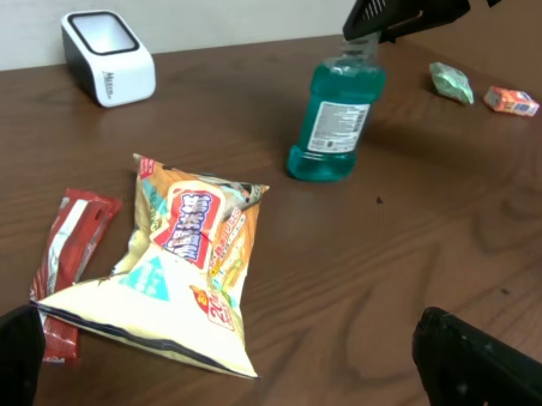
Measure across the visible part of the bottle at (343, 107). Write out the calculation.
Real size ≈ 5.9 cm
Edges: (311, 96), (367, 115)
Size in the image = √((367 - 311)² + (115 - 96)²) = 59 px
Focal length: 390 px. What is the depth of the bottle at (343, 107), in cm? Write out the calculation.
Depth = focal length · real size / size in the image = 390 · 5.9 / 59 = 39.0 cm
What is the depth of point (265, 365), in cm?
27.5
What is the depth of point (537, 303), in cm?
35.9
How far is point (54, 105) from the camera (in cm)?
50.4
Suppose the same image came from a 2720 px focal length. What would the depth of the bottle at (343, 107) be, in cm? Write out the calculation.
Depth = focal length · real size / size in the image = 2720 · 5.9 / 59 = 272.0 cm
